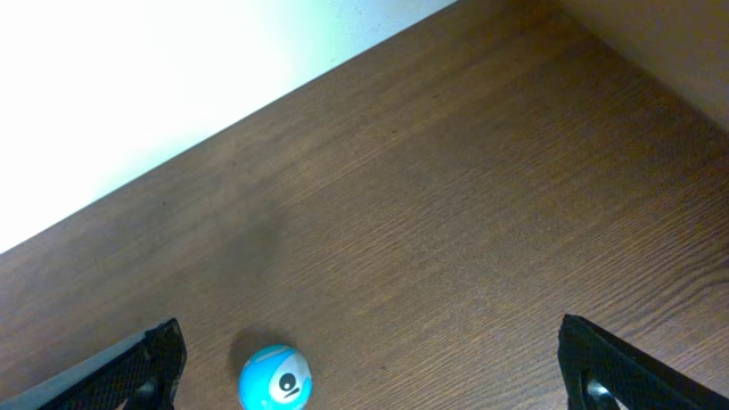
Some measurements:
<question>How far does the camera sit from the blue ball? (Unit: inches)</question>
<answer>11.0</answer>
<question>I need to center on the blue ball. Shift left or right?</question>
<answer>left</answer>
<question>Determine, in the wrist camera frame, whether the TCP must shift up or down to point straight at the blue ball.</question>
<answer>down</answer>
